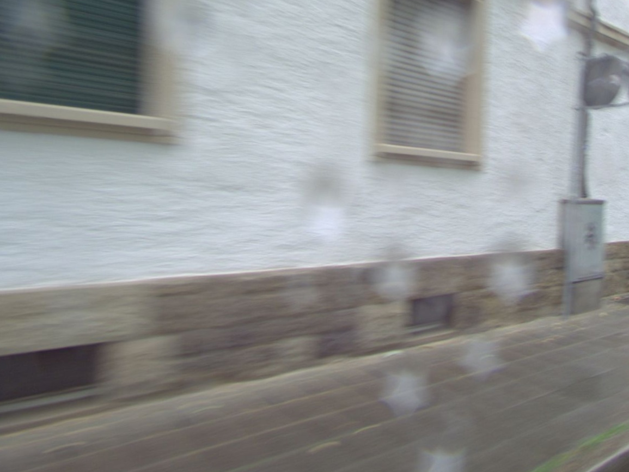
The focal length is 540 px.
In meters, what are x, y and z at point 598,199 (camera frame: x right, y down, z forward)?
(3.62, -0.44, 6.50)

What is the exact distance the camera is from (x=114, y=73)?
140 inches

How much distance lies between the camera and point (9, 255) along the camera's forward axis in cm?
325

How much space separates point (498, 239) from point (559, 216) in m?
1.17

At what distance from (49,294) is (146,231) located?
2.08 feet

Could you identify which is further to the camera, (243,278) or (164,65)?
(243,278)

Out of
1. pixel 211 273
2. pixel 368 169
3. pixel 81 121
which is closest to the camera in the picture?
pixel 81 121

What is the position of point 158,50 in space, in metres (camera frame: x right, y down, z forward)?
(-0.98, -1.14, 3.55)

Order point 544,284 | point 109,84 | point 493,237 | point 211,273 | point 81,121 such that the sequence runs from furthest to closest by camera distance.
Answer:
1. point 544,284
2. point 493,237
3. point 211,273
4. point 109,84
5. point 81,121

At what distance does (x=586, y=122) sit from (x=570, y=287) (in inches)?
88.8

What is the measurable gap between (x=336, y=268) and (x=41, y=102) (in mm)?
2298

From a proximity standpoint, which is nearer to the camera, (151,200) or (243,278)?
(151,200)

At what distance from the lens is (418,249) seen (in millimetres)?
4952

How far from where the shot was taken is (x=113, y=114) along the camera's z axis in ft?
11.7

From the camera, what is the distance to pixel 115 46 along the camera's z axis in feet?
11.6

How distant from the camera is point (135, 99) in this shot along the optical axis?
3.65m

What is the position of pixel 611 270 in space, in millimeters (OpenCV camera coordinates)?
(4309, 495, 7417)

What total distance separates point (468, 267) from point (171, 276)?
2895 millimetres

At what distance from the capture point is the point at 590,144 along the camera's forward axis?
23.3 feet

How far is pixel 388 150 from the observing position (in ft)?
15.1

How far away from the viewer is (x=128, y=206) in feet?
11.7

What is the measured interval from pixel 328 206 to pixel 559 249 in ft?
11.0

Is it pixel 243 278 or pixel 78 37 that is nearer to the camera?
pixel 78 37
